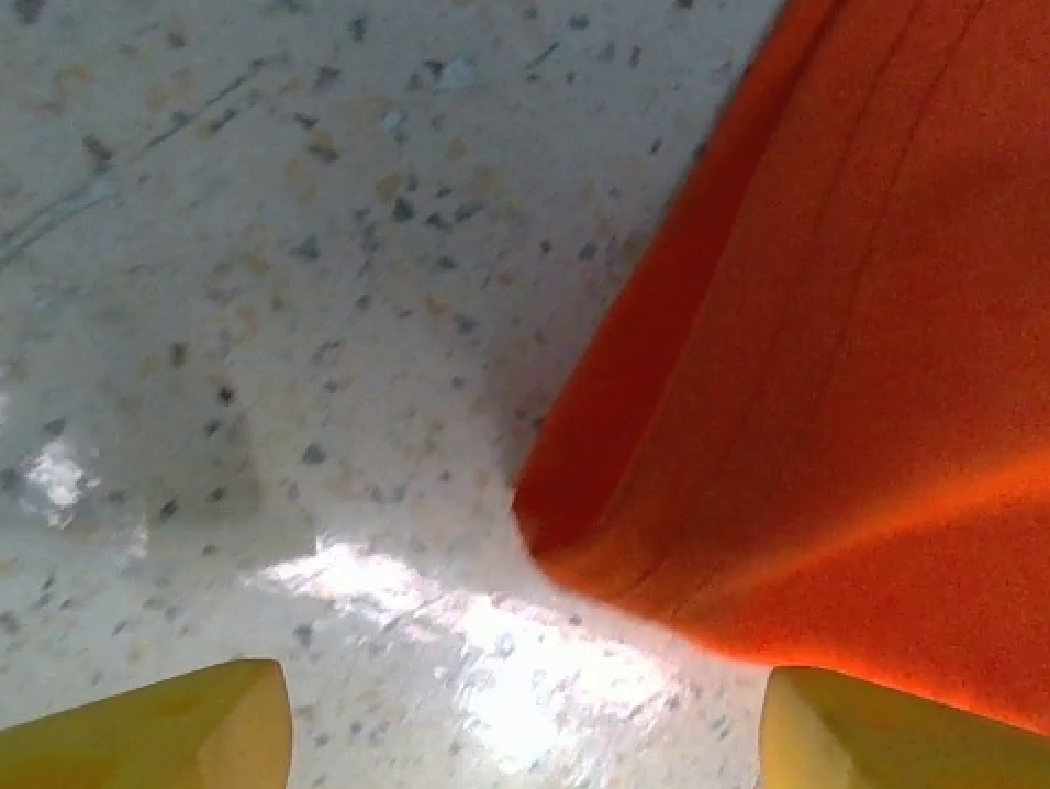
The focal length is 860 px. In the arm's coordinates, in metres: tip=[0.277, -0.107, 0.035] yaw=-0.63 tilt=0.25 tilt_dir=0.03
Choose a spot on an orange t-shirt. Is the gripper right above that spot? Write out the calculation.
Orange t-shirt: pixel (906, 310)
Where the gripper would land: (486, 589)
Error right in the image ≈ 0.054 m
Error up in the image ≈ 0.037 m
Image right, in the arm's axes = (cos(yaw), sin(yaw)) = (cos(-0.63), sin(-0.63)) = (0.808, -0.589)
Image up, in the arm's axes = (-sin(yaw), cos(yaw)) = (0.589, 0.808)
Move = error right × image right + error up × image up = 0.054 × (0.808, -0.589) + 0.037 × (0.589, 0.808) = (0.065, -0.002) m
Goal = tip + move = (0.277, -0.107) + (0.065, -0.002) = (0.342, -0.109) m
Length of the move = √(0.065² + (-0.002)²) = 0.065 m
Lined up (within 0.02 m)? 0.065 ≥ 0.02, so no
